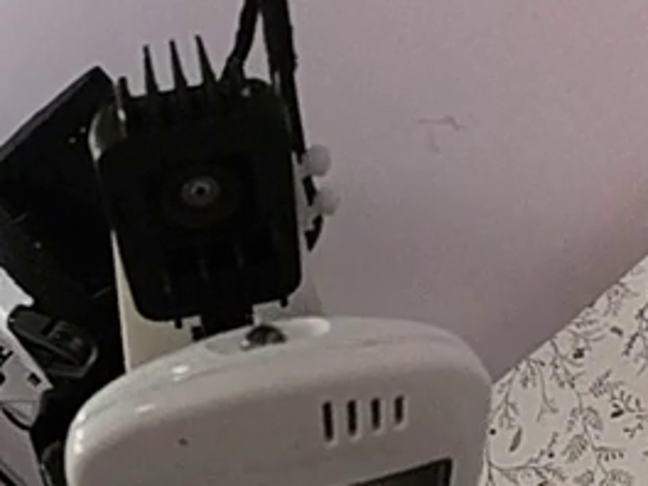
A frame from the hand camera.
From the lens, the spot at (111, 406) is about 3.2 inches away.
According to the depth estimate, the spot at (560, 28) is 28.5 inches from the camera.
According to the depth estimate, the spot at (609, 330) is 27.4 inches from the camera.
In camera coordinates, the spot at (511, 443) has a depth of 26.6 inches.
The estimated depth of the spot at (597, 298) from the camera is 29.3 inches.
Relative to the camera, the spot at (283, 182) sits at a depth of 6.2 inches.
